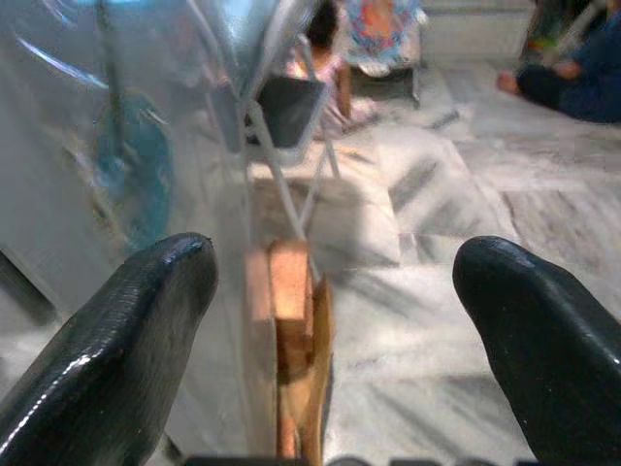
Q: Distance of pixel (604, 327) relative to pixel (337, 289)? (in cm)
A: 98.6 centimetres
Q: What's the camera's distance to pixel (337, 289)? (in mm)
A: 1039 millimetres
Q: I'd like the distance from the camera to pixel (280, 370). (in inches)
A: 34.2 inches
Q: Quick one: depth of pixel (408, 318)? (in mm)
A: 971 millimetres
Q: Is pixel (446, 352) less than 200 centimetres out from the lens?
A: yes
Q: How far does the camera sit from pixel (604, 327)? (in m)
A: 0.063 metres
